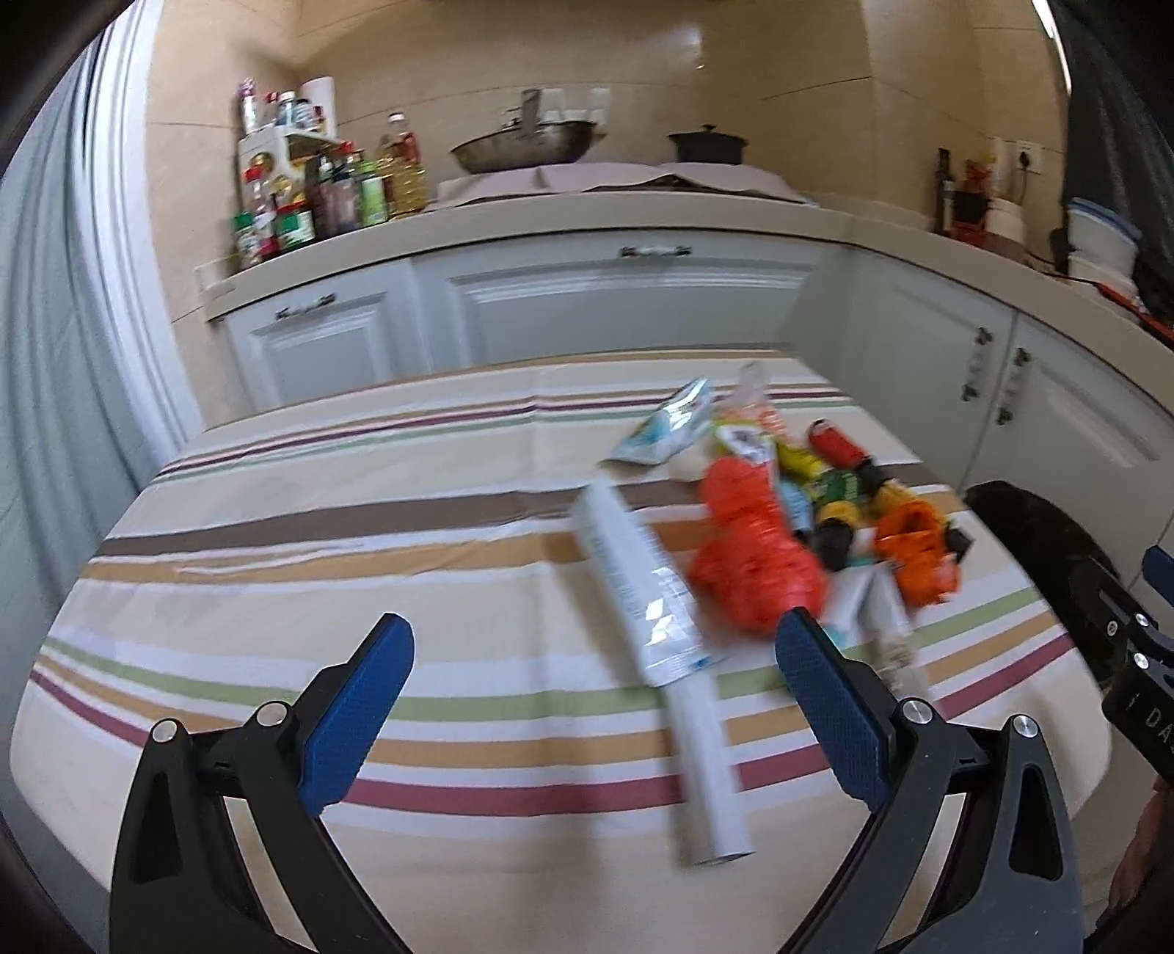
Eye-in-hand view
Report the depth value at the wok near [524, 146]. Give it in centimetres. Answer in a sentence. The estimated depth of the wok near [524, 146] from the camera is 66.5 centimetres.
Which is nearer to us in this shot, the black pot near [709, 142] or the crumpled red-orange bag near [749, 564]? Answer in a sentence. Checking the black pot near [709, 142] against the crumpled red-orange bag near [749, 564], the one with less depth is the crumpled red-orange bag.
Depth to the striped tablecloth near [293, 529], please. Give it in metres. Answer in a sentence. The range from the camera to the striped tablecloth near [293, 529] is 0.257 metres.
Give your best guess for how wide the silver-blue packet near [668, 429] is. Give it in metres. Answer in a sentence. The breadth of the silver-blue packet near [668, 429] is about 0.033 metres.
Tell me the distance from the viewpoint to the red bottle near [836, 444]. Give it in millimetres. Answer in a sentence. Measured from the camera, the red bottle near [836, 444] is 274 millimetres away.
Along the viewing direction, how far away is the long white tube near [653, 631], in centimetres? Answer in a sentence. Along the camera's viewing axis, the long white tube near [653, 631] is 17.5 centimetres out.
